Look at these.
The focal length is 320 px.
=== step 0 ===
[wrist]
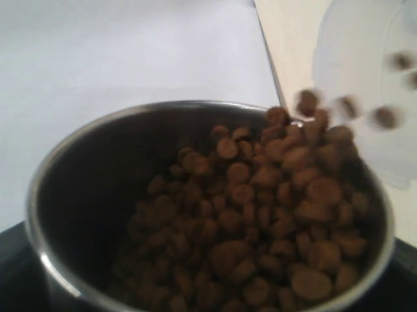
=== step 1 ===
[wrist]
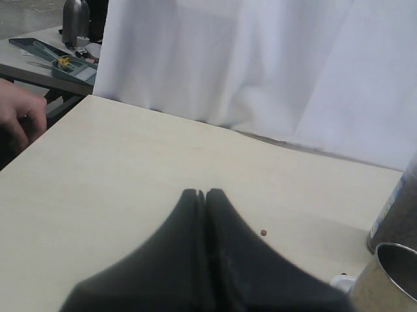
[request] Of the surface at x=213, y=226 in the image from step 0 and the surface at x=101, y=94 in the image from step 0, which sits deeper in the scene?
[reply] The surface at x=101, y=94 in the image from step 0.
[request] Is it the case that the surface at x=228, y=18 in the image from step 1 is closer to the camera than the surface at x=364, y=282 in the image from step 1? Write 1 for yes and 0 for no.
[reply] 0
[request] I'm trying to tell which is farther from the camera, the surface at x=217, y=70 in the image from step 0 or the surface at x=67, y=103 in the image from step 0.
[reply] The surface at x=217, y=70 in the image from step 0.
